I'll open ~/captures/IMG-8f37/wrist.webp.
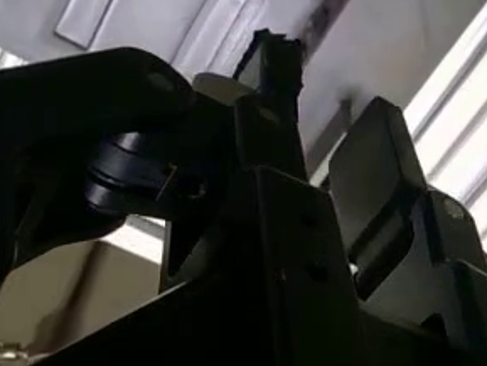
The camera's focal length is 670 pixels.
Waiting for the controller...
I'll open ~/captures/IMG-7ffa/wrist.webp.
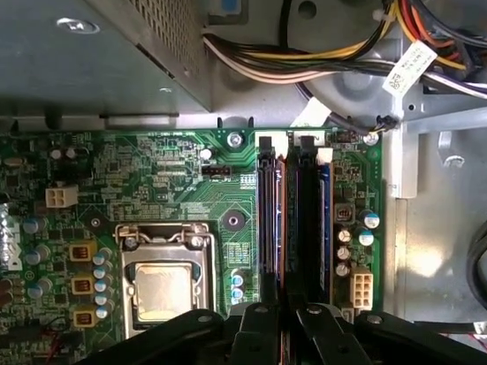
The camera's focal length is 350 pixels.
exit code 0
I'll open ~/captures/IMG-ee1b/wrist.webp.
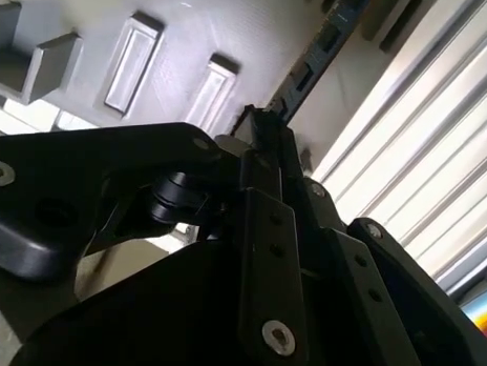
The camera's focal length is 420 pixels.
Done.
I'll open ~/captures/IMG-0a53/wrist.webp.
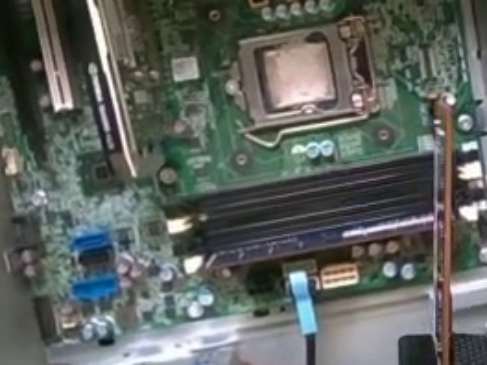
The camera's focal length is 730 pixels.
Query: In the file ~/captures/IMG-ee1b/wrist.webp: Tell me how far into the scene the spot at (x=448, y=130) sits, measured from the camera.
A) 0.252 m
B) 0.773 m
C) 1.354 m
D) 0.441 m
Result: A
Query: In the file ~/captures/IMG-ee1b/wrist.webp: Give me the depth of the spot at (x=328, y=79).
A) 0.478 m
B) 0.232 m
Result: B
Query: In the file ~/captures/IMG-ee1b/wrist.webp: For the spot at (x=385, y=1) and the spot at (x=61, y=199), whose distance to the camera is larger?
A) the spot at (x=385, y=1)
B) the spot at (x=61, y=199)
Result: A
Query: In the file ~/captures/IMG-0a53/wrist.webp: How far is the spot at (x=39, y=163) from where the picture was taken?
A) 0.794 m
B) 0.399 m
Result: B
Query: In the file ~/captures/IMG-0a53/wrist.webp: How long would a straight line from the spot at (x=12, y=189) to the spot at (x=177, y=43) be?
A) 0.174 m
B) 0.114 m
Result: B
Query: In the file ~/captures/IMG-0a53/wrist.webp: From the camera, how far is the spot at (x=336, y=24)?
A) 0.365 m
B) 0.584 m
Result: A
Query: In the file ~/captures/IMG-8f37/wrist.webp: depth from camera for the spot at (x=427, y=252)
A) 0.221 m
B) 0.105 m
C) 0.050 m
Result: B
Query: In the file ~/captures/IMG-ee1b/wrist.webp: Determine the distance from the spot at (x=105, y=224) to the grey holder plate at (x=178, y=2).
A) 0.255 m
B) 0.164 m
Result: B
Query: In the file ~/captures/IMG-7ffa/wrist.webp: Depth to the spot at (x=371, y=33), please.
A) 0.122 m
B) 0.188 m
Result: B
